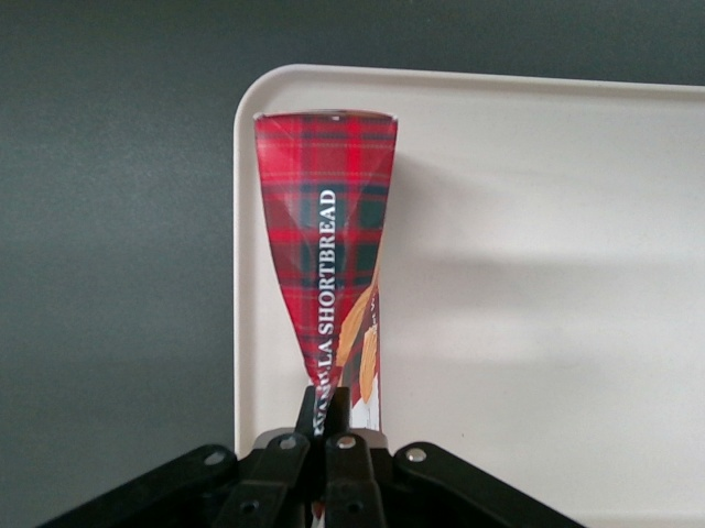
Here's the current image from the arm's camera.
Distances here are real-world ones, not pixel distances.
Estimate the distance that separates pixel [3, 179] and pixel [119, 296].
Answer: 8.5 cm
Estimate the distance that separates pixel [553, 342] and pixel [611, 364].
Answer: 4.0 cm
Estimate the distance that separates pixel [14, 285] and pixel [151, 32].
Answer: 15.6 cm
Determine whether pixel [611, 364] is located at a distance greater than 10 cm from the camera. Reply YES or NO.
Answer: YES
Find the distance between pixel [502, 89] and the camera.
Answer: 23.2 cm
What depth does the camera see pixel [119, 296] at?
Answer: 23.8 cm
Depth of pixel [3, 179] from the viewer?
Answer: 22.7 cm
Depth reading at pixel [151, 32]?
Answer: 22.2 cm
